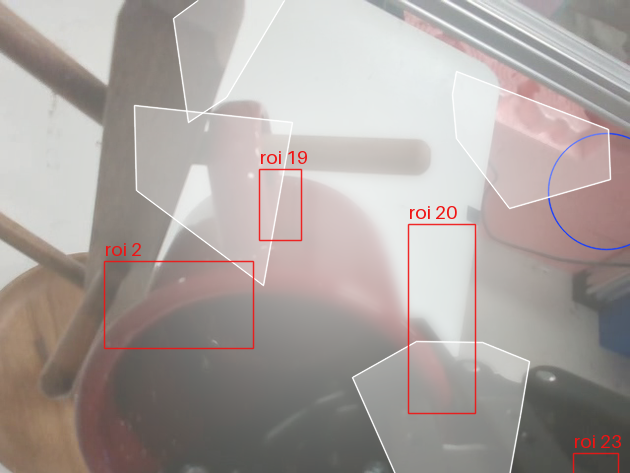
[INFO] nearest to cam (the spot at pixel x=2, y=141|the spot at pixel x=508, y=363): spot at pixel x=2, y=141
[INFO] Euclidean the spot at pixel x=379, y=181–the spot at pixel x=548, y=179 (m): 0.698
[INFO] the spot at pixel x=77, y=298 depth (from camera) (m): 0.399
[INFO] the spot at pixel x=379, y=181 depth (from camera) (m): 0.549
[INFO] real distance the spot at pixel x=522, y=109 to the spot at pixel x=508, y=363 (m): 0.506
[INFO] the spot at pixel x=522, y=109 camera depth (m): 1.055
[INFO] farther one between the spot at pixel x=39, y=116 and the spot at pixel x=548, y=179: spot at pixel x=548, y=179
